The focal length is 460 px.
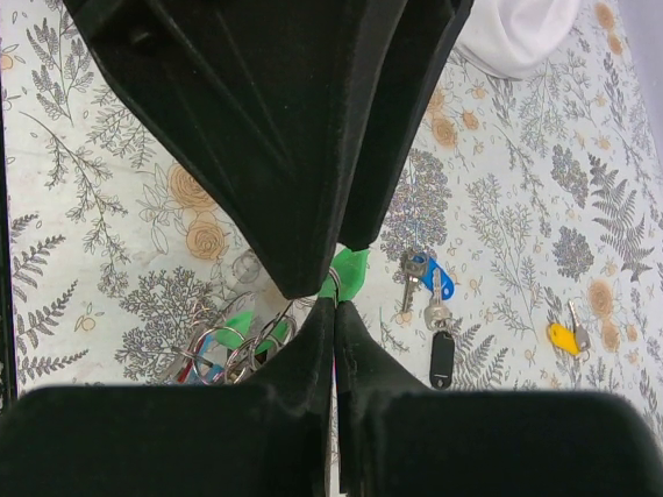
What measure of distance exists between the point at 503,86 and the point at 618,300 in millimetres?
264

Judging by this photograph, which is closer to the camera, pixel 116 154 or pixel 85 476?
pixel 85 476

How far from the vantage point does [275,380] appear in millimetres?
82

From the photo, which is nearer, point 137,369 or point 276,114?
point 276,114

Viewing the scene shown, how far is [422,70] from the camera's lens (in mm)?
115

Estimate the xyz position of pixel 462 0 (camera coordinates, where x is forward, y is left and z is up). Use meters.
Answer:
(0.108, -0.031, 0.059)

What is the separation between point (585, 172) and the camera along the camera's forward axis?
50.8cm

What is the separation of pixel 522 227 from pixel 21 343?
0.420 m

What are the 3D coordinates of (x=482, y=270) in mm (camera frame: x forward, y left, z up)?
(416, -138, -20)

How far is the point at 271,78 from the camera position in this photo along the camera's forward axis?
0.095 meters

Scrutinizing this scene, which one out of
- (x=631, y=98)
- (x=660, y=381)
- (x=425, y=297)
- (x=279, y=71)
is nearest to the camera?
(x=279, y=71)

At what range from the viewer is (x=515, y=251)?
1.437 ft

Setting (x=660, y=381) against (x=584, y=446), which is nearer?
(x=584, y=446)

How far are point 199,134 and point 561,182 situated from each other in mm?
471

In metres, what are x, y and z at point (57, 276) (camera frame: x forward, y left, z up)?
(0.275, 0.166, -0.017)

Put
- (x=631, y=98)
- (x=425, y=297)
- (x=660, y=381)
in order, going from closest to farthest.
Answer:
(x=425, y=297) → (x=660, y=381) → (x=631, y=98)

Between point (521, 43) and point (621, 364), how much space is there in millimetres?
348

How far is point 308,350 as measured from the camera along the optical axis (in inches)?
3.87

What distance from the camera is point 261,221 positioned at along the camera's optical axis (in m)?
0.115

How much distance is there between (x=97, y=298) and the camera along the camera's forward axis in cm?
28.1

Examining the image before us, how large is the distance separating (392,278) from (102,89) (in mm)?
252

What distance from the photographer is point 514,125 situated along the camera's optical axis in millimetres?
473

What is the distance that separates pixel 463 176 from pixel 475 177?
15mm
